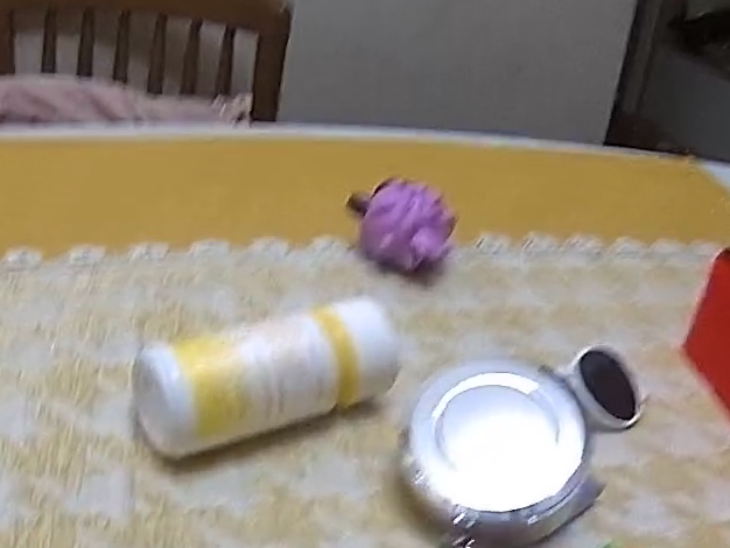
Question: If the white-and-yellow bottle seen at (x=262, y=376) and the purple toy were both pushed rightward across the camera's view, which of the white-and-yellow bottle seen at (x=262, y=376) or the purple toy would be in the lead?
Answer: The purple toy

Question: If the white-and-yellow bottle seen at (x=262, y=376) slides left in the image, does the sideways gap between it and the purple toy get smaller?
Answer: No

